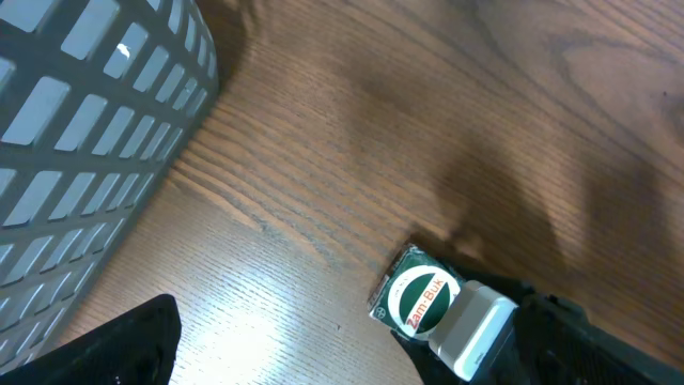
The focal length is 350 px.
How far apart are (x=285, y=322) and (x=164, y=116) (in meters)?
0.183

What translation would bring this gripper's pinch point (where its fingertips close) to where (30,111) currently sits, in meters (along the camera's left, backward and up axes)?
(0.105, -0.020, 0.061)

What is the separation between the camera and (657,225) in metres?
0.293

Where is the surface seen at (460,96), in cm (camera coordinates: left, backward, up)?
(-9.8, -29.3, 8.2)

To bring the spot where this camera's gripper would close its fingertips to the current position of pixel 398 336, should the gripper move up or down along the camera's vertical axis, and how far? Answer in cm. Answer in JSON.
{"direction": "down", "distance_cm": 7.5}

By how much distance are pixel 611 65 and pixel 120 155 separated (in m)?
0.378

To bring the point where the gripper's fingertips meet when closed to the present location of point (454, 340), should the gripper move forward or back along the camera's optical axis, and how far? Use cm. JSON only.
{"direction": "forward", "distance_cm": 7.5}

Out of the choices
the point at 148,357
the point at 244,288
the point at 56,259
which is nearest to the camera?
the point at 148,357

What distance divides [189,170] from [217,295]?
0.107 m

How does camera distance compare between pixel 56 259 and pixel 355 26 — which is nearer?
pixel 56 259

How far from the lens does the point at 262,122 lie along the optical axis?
29.1 centimetres

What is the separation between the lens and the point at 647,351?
0.290 metres

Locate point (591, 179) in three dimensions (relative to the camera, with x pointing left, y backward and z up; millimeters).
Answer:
(-210, -293, 12)

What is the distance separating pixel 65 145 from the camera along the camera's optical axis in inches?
5.49

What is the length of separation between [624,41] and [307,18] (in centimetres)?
27.4

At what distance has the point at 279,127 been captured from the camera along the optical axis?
0.291 metres

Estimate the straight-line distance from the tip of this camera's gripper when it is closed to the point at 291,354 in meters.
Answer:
0.220

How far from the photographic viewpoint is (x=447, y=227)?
290 mm

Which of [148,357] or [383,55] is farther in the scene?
[383,55]

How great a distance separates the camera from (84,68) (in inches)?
4.99

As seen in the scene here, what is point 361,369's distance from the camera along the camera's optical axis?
0.287 m

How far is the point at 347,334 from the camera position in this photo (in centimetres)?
28.8

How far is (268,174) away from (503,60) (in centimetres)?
22.2

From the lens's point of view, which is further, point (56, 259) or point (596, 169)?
point (596, 169)

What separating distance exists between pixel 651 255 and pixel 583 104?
141 mm

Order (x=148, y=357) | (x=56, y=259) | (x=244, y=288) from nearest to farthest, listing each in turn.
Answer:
(x=148, y=357), (x=56, y=259), (x=244, y=288)

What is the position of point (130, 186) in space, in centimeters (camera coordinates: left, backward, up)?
(13.9, -22.3, 0.4)
